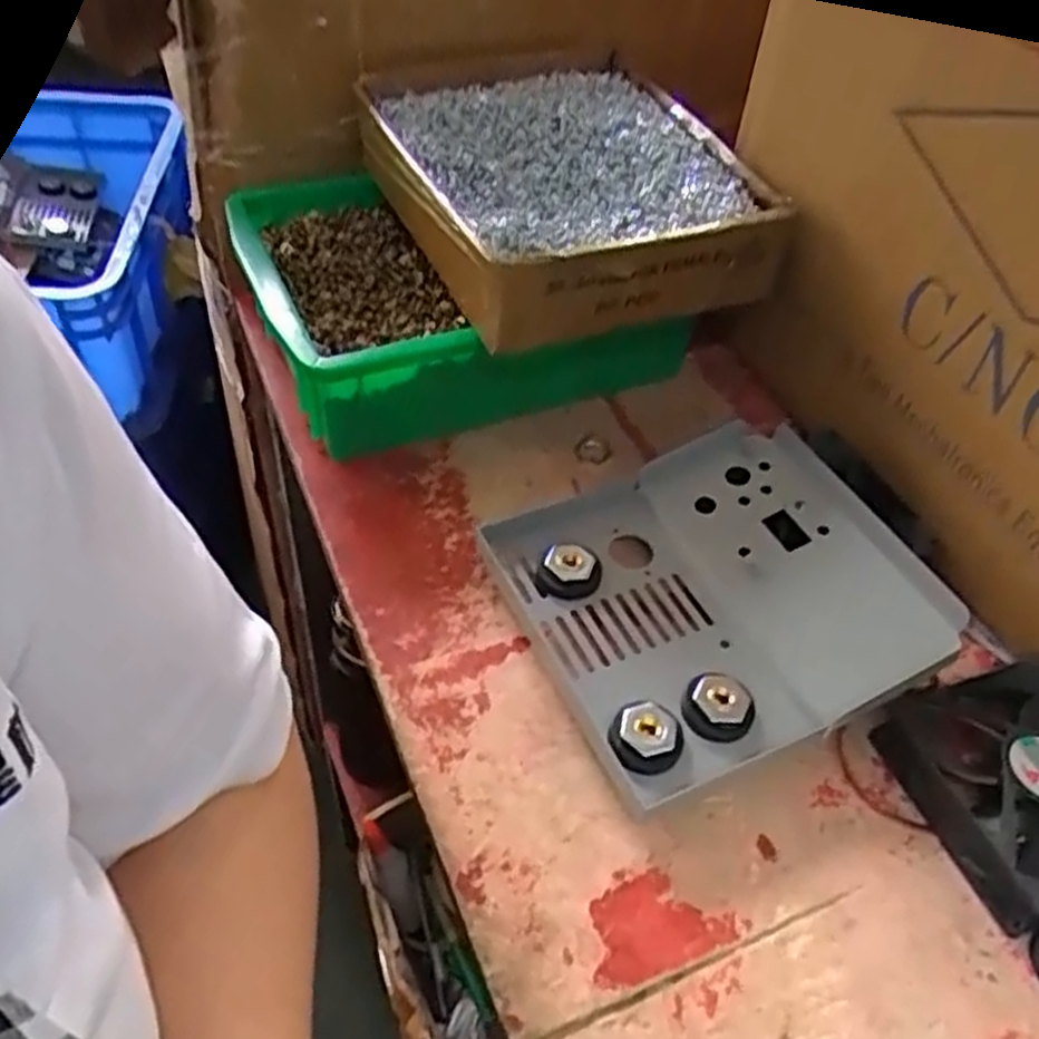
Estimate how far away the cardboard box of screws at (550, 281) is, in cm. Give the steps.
Endpoints: (387, 200), (790, 200)
Actual size ≈ 22.8 cm
Size in the image = 790 - 387 = 403 px
Focal length ≈ 890 px
Distance = focal length * actual size / size in the image = 890 * 22.8 / 403 = 50.4 cm
